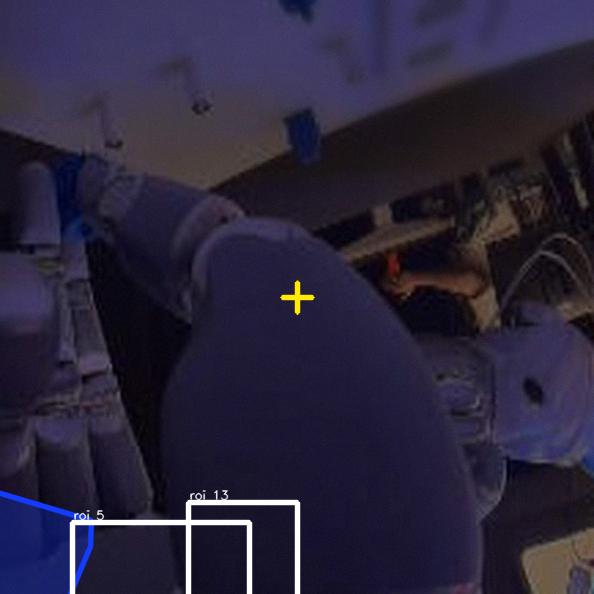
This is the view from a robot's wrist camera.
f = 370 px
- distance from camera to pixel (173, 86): 151 mm
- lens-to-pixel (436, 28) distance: 165 mm
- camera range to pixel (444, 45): 181 mm
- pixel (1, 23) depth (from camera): 75 mm
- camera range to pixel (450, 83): 254 mm
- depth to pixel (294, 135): 226 mm
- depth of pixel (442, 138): 385 mm
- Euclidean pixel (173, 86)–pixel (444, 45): 143 mm
